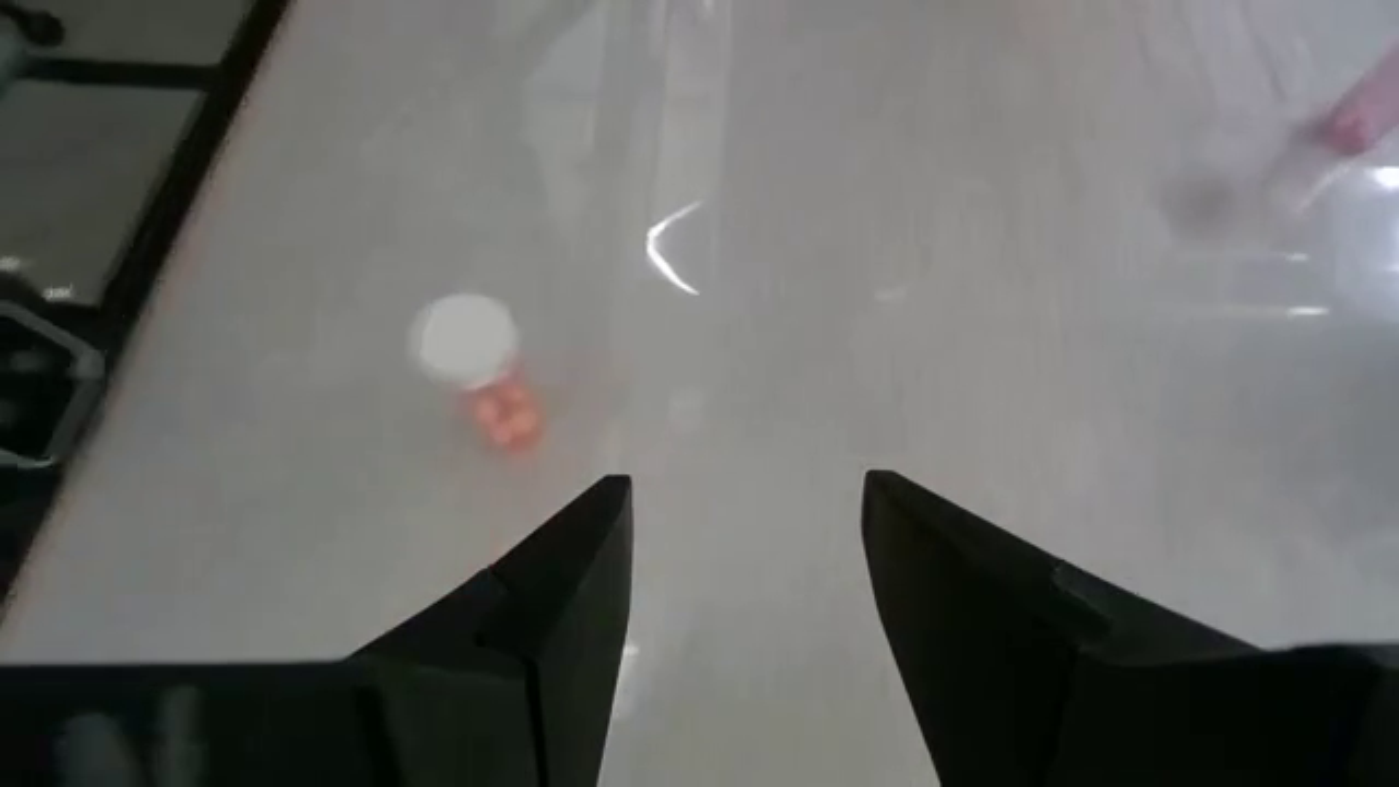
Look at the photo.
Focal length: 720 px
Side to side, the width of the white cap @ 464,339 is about 2.8 centimeters.
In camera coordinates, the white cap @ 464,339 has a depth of 19.2 centimeters.
